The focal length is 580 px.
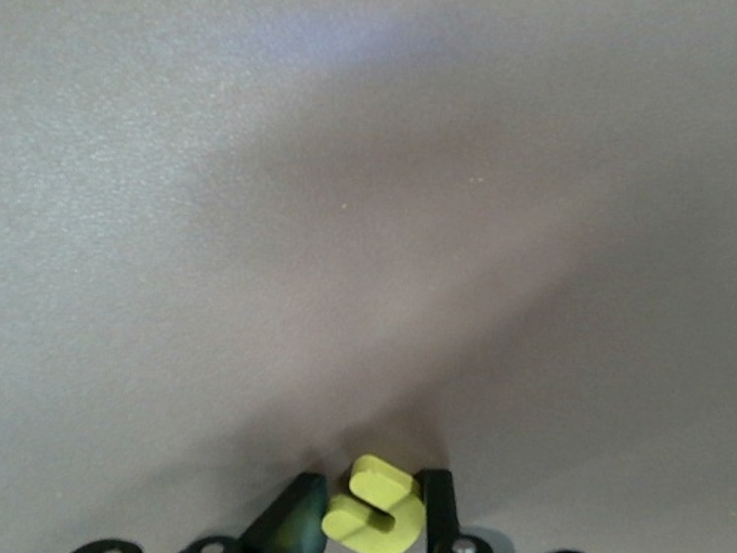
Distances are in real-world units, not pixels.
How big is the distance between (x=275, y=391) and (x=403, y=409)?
0.03m

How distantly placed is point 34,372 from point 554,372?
0.13 meters

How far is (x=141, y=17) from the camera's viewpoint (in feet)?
0.43

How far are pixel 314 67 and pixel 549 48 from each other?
5.4 centimetres

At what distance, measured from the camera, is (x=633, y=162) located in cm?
13.7

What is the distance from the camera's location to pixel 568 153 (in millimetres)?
137

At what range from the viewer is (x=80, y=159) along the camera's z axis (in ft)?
0.45

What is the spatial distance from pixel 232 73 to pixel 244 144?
0.02m

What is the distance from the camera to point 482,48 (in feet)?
0.43

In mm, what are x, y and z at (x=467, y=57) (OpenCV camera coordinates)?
(23, -50, 132)

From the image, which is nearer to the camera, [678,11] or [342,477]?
[678,11]

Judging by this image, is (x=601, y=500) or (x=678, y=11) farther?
(x=601, y=500)

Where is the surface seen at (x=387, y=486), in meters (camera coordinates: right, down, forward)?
(0.005, 0.054, 0.147)

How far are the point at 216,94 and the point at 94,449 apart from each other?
0.10 m

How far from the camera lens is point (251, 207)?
0.14m

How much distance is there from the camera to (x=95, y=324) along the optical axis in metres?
0.15

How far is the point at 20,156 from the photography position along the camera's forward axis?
138 millimetres

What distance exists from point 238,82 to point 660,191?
0.343 feet

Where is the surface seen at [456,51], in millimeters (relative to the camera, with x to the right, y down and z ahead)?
(20, -52, 132)

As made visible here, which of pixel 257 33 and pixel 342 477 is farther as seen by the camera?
pixel 342 477

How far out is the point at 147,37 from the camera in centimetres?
13.2
